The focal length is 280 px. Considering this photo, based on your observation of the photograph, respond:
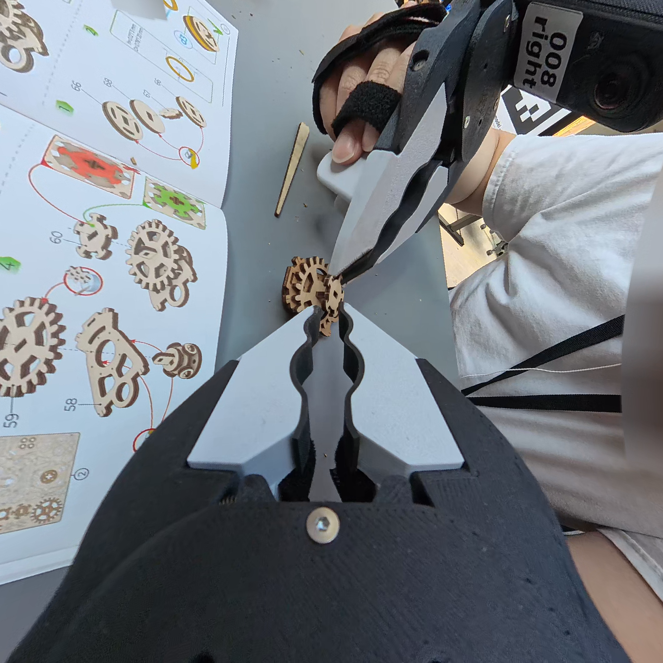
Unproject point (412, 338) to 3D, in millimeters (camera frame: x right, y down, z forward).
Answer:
(79, 7, 271)

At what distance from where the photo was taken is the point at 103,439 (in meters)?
0.095

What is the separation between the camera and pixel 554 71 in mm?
147

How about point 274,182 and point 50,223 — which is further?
point 274,182

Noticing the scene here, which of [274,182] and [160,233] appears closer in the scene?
[160,233]

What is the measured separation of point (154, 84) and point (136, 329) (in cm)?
13.2

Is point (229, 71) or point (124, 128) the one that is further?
point (229, 71)

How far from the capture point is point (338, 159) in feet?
0.503

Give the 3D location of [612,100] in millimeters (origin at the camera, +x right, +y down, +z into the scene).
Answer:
(135, -112, 134)

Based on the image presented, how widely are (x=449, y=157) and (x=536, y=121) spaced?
81.0cm

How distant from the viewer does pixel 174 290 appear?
115 mm

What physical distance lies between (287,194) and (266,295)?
8.2cm

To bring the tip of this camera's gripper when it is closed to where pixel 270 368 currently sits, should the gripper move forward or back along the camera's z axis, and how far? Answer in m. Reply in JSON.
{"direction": "back", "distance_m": 0.061}

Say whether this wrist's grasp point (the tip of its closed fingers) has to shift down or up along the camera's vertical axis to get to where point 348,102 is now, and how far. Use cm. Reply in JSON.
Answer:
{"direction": "up", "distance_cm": 10.4}

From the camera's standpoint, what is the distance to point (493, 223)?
0.387 meters

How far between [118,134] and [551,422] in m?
0.400

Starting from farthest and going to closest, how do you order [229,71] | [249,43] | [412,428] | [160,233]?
[249,43], [229,71], [160,233], [412,428]

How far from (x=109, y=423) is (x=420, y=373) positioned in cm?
10.7

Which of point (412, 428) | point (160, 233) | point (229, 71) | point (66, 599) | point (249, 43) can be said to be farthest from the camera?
point (249, 43)

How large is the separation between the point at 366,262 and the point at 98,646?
15.5cm

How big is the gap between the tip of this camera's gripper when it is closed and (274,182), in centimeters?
10.3

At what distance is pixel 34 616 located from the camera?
0.080m

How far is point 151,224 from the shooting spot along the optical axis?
0.114 m

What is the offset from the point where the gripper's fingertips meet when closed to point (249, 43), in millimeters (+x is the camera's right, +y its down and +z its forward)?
(-60, -199, 53)

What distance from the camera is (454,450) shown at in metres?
0.067

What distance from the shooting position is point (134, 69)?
13.7 centimetres

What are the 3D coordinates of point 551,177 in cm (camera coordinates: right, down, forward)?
(25.5, -17.9, 32.3)
